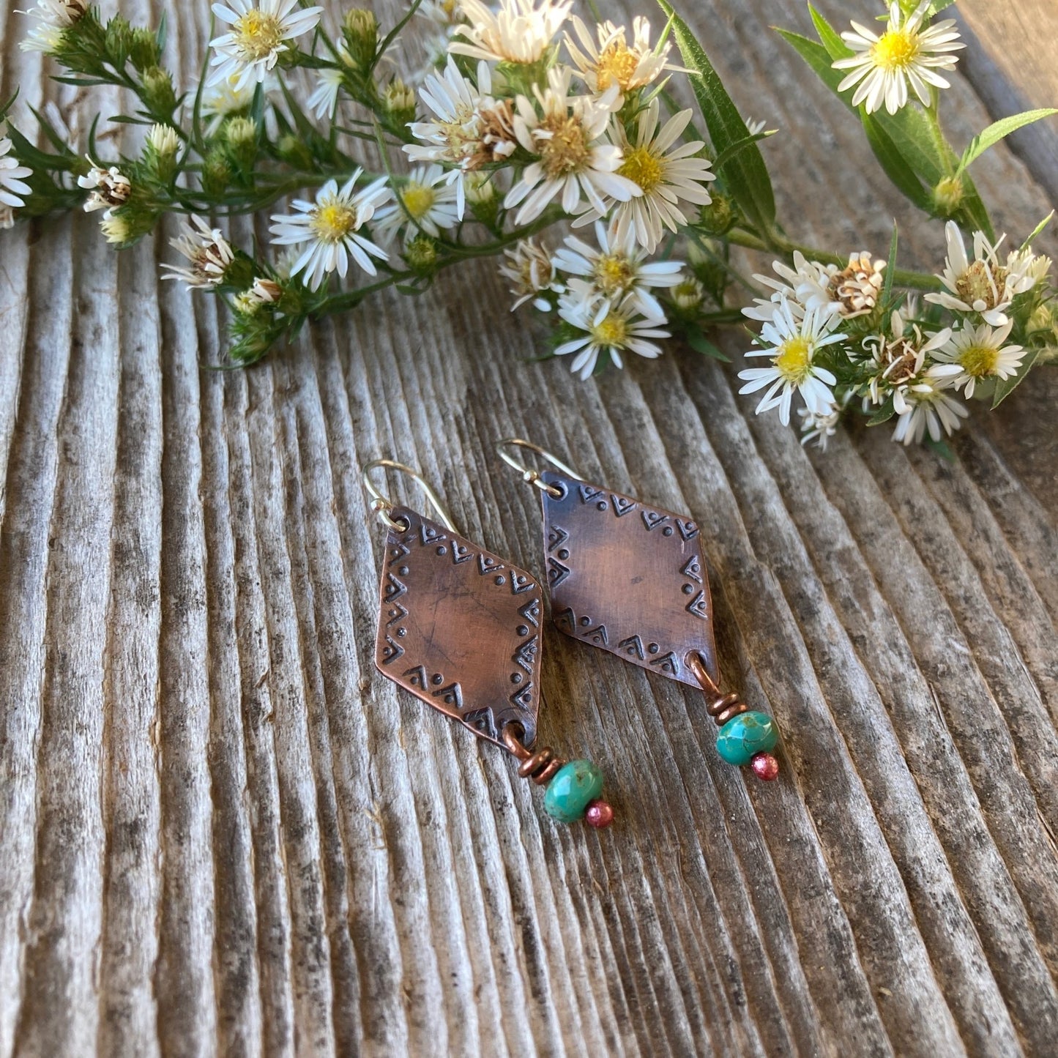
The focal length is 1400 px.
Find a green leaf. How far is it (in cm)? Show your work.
Pixel: (899, 142)
Endpoints: (781, 30), (993, 235)
Size in the image = sqrt((993 - 781)^2 + (235 - 30)^2) = 295 px
Real size ≈ 4.5 cm
Depth = focal length * real size / size in the image = 1400 * 4.5 / 295 = 21.4 cm
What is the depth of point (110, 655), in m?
0.20
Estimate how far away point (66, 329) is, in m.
0.23
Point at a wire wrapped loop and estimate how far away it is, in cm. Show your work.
Pixel: (714, 694)
Endpoints: (687, 654), (732, 717)
Size in the image = sqrt((732 - 687)^2 + (717 - 654)^2) = 77 px
Real size ≈ 1.1 cm
Depth = focal length * real size / size in the image = 1400 * 1.1 / 77 = 20.0 cm
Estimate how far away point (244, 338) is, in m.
0.22
